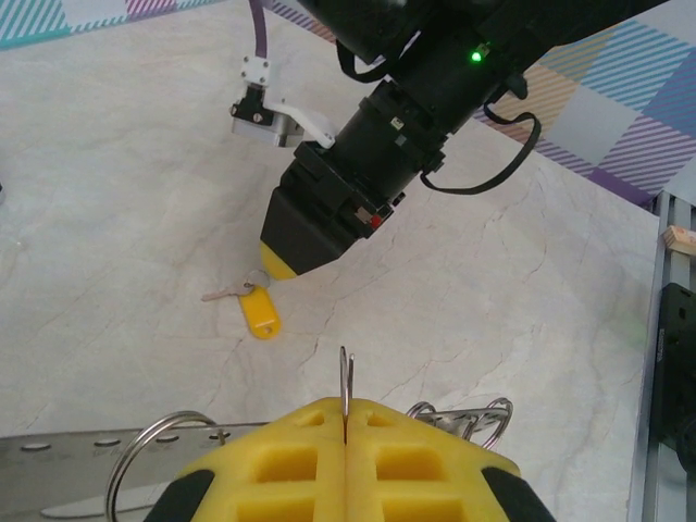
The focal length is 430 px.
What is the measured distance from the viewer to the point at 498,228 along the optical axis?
17.80 inches

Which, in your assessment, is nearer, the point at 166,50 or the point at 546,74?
the point at 166,50

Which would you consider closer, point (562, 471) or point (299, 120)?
point (299, 120)

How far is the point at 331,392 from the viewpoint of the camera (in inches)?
11.48

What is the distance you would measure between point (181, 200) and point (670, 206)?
0.623 meters

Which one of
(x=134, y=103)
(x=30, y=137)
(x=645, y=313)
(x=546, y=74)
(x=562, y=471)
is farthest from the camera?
(x=546, y=74)

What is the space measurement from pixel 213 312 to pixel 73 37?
422 mm

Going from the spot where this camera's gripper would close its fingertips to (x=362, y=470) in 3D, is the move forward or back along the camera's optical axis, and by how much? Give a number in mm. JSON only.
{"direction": "back", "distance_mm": 29}

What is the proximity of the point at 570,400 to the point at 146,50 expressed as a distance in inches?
23.21

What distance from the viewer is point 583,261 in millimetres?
450

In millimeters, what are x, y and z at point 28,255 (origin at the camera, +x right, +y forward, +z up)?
(-226, 305, 5)

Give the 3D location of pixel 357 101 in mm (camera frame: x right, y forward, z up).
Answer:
(20, 559, 211)

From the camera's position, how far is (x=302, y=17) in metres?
0.743

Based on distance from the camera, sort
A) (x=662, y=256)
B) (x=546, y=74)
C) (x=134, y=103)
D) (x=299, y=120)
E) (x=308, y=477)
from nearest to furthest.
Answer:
1. (x=308, y=477)
2. (x=299, y=120)
3. (x=134, y=103)
4. (x=662, y=256)
5. (x=546, y=74)

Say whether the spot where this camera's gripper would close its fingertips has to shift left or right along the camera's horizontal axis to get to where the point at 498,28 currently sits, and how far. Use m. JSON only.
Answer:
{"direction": "right", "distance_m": 0.072}

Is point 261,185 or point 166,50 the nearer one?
point 261,185

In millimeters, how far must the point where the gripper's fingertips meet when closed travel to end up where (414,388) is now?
229

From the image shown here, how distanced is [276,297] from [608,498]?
0.271 m

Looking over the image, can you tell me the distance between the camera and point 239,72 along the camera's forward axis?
21.15 inches

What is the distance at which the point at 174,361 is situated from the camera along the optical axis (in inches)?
11.03

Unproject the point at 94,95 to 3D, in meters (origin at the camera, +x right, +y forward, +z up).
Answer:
(-0.258, 0.441, 0.174)

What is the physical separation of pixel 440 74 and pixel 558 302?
0.888 ft

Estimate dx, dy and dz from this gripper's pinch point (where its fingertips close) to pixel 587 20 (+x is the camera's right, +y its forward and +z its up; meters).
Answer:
(0.105, 0.089, 0.140)

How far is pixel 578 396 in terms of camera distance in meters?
0.337

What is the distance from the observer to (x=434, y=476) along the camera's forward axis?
6.9 cm

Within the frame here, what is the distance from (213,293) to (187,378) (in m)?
0.070

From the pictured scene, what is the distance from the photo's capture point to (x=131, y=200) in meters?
0.360
